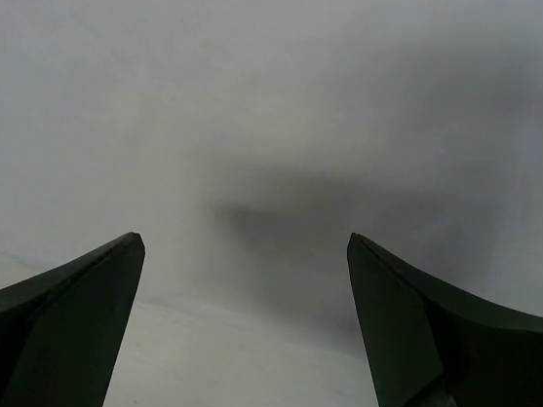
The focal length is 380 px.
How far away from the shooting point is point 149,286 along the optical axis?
0.810ft

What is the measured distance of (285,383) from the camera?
9.30 inches

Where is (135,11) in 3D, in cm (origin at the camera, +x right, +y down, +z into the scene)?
(-6.6, -9.3, 18.0)

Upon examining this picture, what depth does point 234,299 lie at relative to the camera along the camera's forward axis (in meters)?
0.23

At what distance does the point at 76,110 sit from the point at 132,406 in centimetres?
23.8

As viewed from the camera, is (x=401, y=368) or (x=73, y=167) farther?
(x=73, y=167)

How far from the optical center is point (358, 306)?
0.450ft

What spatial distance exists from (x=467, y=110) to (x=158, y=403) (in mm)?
289

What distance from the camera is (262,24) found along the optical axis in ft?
0.54

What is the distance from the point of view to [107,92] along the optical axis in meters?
0.20

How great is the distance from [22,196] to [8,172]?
18 mm

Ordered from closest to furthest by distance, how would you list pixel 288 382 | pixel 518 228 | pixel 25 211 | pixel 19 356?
pixel 19 356, pixel 518 228, pixel 288 382, pixel 25 211

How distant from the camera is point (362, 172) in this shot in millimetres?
172

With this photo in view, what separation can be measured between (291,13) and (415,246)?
11.6cm

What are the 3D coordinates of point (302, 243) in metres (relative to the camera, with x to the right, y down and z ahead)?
(0.016, 0.021, 0.196)

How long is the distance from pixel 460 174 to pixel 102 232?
0.682 ft

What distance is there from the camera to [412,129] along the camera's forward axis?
15.8 centimetres

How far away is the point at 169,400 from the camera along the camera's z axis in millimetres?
286

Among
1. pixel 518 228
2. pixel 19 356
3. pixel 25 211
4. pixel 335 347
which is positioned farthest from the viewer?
pixel 25 211

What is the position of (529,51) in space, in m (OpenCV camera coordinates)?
(0.092, -0.054, 0.136)

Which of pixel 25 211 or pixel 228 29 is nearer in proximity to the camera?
pixel 228 29

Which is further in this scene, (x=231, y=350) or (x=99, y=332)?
(x=231, y=350)

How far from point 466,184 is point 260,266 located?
10.9 cm
